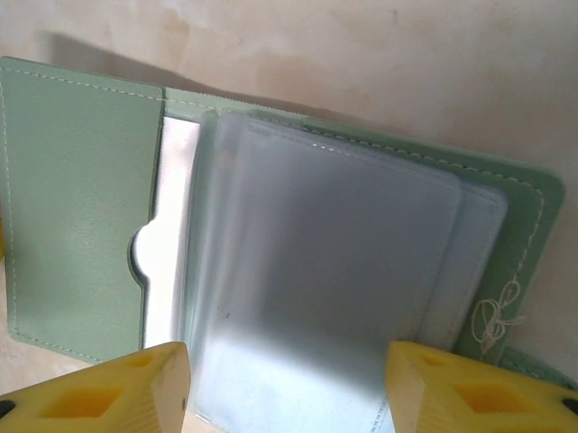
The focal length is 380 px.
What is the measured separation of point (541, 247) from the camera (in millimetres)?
80

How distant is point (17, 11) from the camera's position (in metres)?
0.135

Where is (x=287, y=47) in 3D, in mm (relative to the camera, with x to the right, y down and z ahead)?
(0, -43, 97)

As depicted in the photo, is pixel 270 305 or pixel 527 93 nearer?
pixel 527 93

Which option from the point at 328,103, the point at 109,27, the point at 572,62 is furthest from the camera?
the point at 109,27

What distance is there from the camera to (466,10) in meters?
0.079

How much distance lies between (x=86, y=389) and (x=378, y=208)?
0.232ft

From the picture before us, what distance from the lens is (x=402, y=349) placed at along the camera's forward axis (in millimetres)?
83

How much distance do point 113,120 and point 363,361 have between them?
0.098 metres

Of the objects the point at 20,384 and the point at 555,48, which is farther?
the point at 20,384

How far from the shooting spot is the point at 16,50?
0.140 m

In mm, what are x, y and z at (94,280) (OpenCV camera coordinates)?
(-68, 22, 131)

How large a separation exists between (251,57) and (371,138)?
0.132ft

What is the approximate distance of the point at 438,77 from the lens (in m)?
0.084

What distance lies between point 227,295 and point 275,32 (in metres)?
0.074

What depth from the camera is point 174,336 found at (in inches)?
5.02

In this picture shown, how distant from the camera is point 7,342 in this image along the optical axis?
184mm

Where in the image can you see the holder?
(73, 194)
